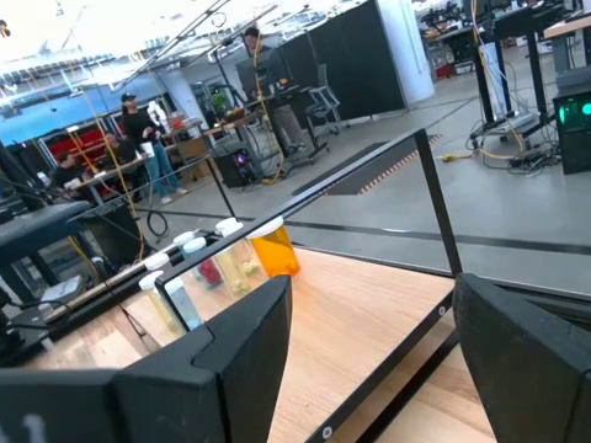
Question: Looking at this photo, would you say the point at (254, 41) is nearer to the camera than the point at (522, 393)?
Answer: nope

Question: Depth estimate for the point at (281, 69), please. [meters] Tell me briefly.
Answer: 4.15 m from the camera.

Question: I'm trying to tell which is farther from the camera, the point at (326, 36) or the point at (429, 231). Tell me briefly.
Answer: The point at (326, 36), it's more distant.

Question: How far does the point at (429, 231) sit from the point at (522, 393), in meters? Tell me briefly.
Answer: Straight line: 2.23 m.

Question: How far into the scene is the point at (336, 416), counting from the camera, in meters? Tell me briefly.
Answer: It's roughly 0.26 m from the lens.

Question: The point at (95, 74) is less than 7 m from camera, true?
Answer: yep

